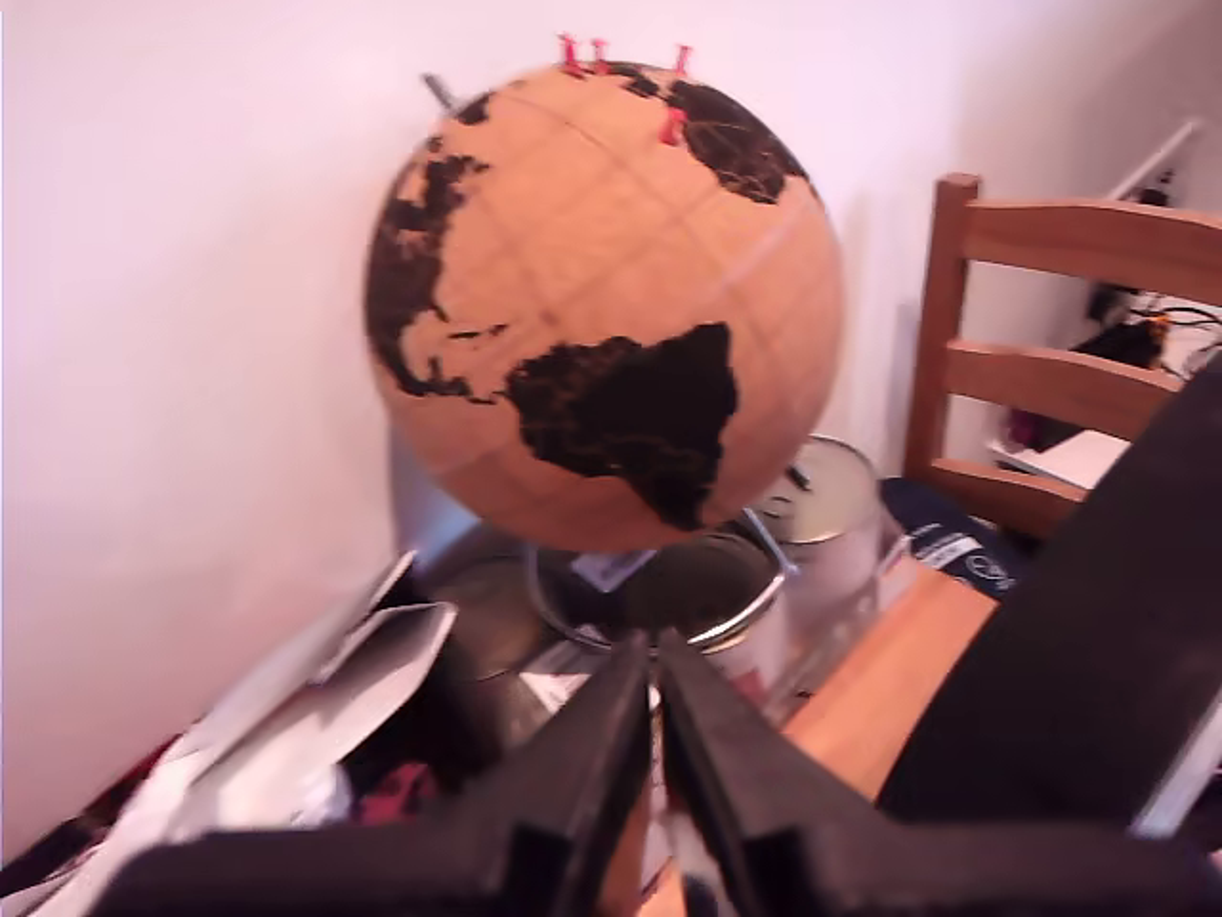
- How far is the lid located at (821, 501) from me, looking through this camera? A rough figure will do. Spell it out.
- twenty-two inches
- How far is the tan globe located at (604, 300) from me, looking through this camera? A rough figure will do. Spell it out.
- thirteen inches
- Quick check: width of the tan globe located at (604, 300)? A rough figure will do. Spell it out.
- eight inches
